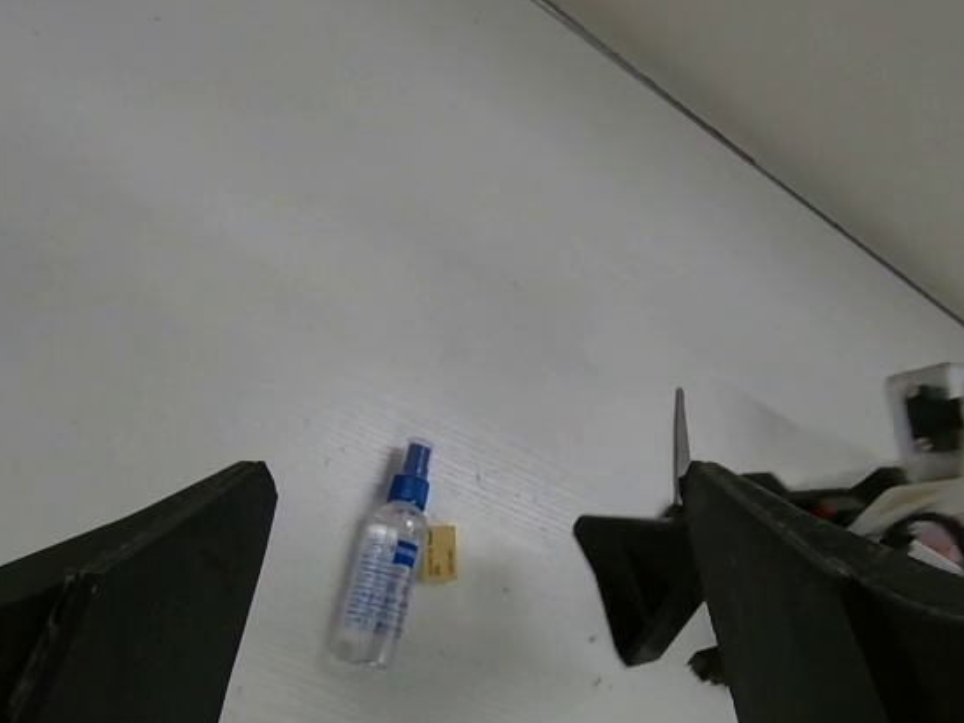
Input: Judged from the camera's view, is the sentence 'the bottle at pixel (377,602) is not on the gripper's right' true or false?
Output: true
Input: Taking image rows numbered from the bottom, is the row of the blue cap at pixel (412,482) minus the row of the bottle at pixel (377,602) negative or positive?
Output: positive
